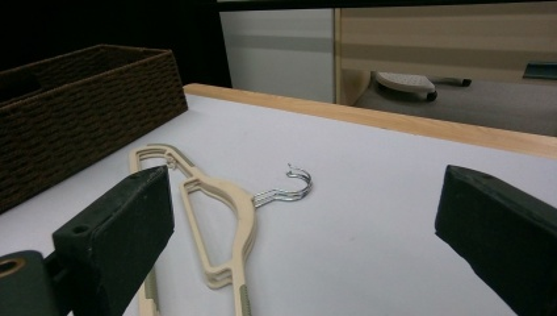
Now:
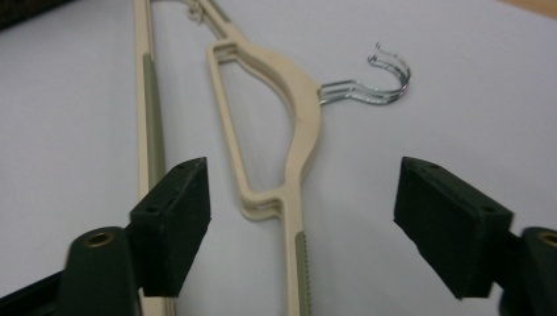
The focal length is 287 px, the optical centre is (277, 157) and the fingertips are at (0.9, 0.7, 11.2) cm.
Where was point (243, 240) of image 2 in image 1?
[209, 304]
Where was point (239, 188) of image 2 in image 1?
[203, 267]
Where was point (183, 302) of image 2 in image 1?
out of view
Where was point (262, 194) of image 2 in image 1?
[217, 267]
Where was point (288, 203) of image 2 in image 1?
[234, 268]
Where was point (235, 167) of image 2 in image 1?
[201, 255]
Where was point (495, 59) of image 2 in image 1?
[365, 160]
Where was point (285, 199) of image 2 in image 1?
[232, 267]
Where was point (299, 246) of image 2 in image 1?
[244, 295]
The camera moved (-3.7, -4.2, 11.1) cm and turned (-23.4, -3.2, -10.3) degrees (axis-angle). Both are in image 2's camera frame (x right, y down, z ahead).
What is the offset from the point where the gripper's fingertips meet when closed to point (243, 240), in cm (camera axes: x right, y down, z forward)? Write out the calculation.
Same point in image 1: (209, 304)
Lens distortion: small
With the camera's turn undone = (209, 304) rotated by (23.4, 3.2, 10.3) degrees = (219, 164)
Shift in y = 164 − 240 = -76 px
Pixels from centre = 164 − 157 = 7 px
Depth = (focal length × move down − pixels from centre × move ahead) ÷ shift = (287 × (-4.2) − 7 × 11.1) ÷ (-76) = (-1205.4 − 77.7) ÷ (-76) = -1283.1 ÷ (-76) = 16.9 cm
Right of the camera = (x − centre x) × depth ÷ focal length = (243 − 277) × 16.9 ÷ 287 = -2.0 cm
Down from the camera = (y − centre y) × depth ÷ focal length = (240 − 157) × 16.9 ÷ 287 = 4.9 cm
Offset = (right, down, depth) − fingertips = (-2.0, 4.9, 16.9) − (0.9, 0.7, 11.2) = (-2.9, 4.2, 5.7) cm
Between the fingers? no
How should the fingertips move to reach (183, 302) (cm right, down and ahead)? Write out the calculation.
Same point in image 1: out of view, so can't triangulate
Depth by eye ≈ 14.9 cm
Right of the camera = (x − centre x) × depth ÷ focal length = (183 − 277) × 14.9 ÷ 287 = -4.9 cm
Down from the camera = (y − centre y) × depth ÷ focal length = (302 − 157) × 14.9 ÷ 287 = 7.5 cm
Offset = (right, down, depth) − fingertips = (-4.9, 7.5, 14.9) − (0.9, 0.7, 11.2) = (-5.8, 6.8, 3.7) cm
Between the fingers? no
